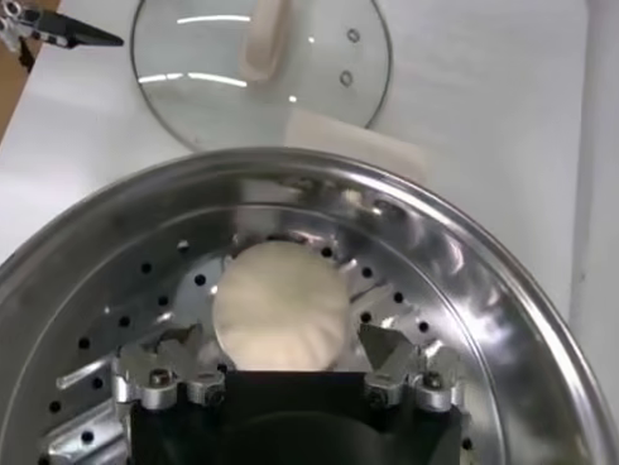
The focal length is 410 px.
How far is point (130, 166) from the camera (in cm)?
41.4
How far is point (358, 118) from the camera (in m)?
0.439
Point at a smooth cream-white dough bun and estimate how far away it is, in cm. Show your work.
Position in the image: (278, 307)
Edge pixels: (212, 306), (350, 306)
Size in pixels = 350 - 212 = 138 px
Physical size: about 7.6 cm
Distance = focal length * physical size / size in pixels = 410 * 7.6 / 138 = 22.6 cm
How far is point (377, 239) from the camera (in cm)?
25.0
